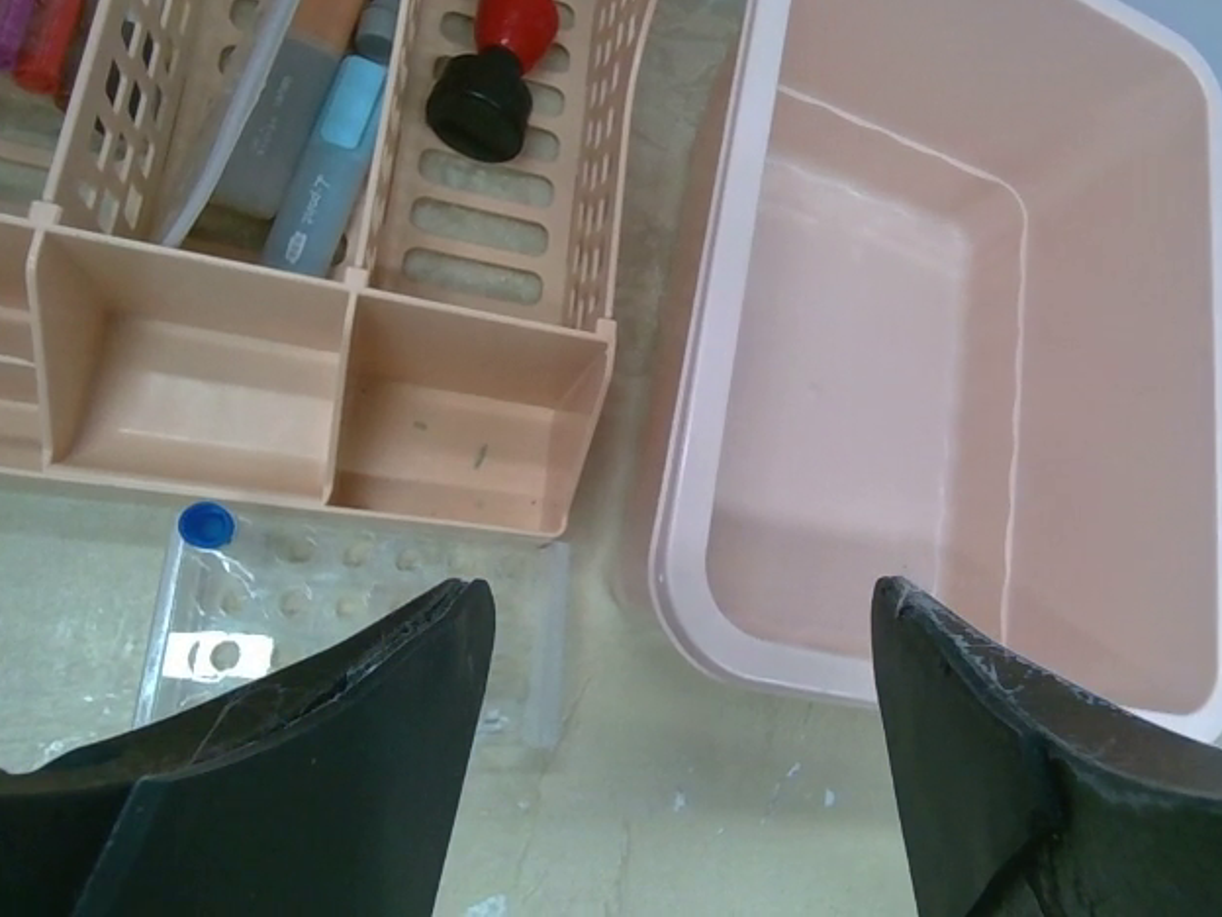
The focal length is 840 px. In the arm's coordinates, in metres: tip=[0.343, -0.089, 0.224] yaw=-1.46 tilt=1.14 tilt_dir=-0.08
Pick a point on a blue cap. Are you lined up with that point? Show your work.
Blue cap: pixel (206, 524)
Where the gripper would land if lowered vertically: (501, 649)
Error right in the image ~ -0.096 m
Error up in the image ~ 0.029 m
Image right, in the arm's axes = (cos(yaw), sin(yaw)) = (cos(-1.46), sin(-1.46)) = (0.111, -0.994)
Image up, in the arm's axes = (-sin(yaw), cos(yaw)) = (0.994, 0.111)
Move = error right * image right + error up * image up = -0.096 * (0.111, -0.994) + 0.029 * (0.994, 0.111) = (0.018, 0.099) m
Goal = tip + move = (0.343, -0.089) + (0.018, 0.099) = (0.361, 0.010) m
Length of the move = sqrt(0.018**2 + 0.099**2) = 0.101 m
Lined up (within 0.02 m)? 0.101 >= 0.02, so no
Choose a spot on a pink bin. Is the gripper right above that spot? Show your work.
Pink bin: pixel (944, 418)
Where the gripper would land if lowered vertically: (501, 649)
Error right in the image ~ 0.217 m
Error up in the image ~ 0.122 m
Image right, in the arm's axes = (cos(yaw), sin(yaw)) = (cos(-1.46), sin(-1.46)) = (0.111, -0.994)
Image up, in the arm's axes = (-sin(yaw), cos(yaw)) = (0.994, 0.111)
Move = error right * image right + error up * image up = 0.217 * (0.111, -0.994) + 0.122 * (0.994, 0.111) = (0.145, -0.202) m
Goal = tip + move = (0.343, -0.089) + (0.145, -0.202) = (0.488, -0.291) m
Length of the move = sqrt(0.145**2 + (-0.202)**2) = 0.249 m
Lined up (within 0.02 m)? 0.249 >= 0.02, so no
